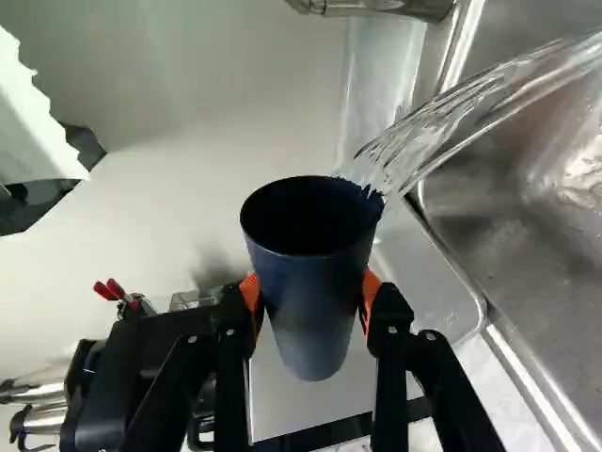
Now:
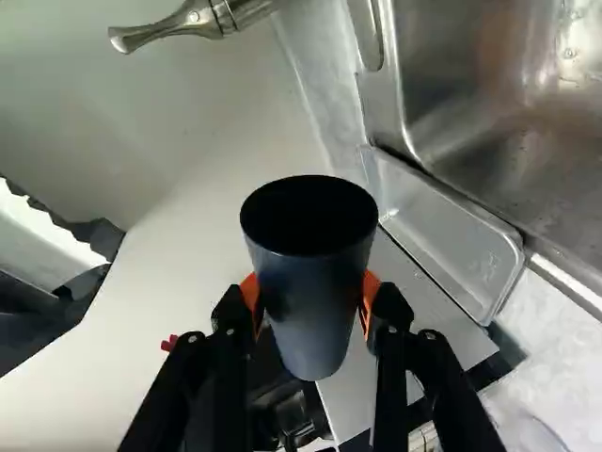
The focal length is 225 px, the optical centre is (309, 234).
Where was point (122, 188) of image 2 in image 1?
[124, 107]
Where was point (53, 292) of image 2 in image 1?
[7, 186]
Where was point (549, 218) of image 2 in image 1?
[512, 300]
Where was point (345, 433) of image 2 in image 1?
[263, 432]
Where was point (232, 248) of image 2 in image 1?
[212, 214]
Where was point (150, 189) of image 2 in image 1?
[153, 121]
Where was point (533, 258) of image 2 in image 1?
[488, 328]
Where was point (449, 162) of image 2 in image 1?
[446, 220]
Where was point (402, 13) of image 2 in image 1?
[466, 77]
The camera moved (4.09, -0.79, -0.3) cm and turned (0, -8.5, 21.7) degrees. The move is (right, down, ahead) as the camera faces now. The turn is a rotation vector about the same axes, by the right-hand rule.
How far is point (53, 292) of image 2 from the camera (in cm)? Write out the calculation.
In image 1: (7, 186)
Lens distortion: too large to triangulate
Depth by eye: about 27.9 cm
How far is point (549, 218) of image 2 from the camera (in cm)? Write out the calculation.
In image 1: (512, 300)
Lens distortion: too large to triangulate
Depth by eye: about 22.7 cm
